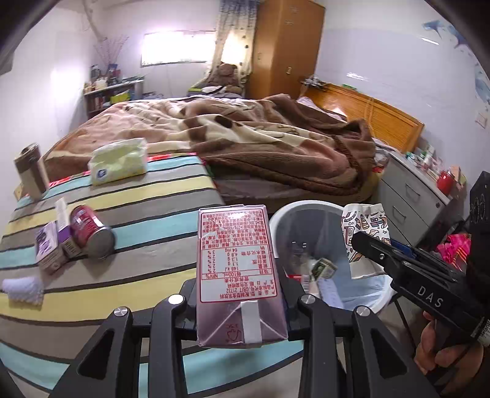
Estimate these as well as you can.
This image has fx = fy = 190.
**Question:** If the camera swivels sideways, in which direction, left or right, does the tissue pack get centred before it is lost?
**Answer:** Left.

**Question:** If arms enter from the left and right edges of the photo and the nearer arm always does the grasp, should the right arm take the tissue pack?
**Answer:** No.

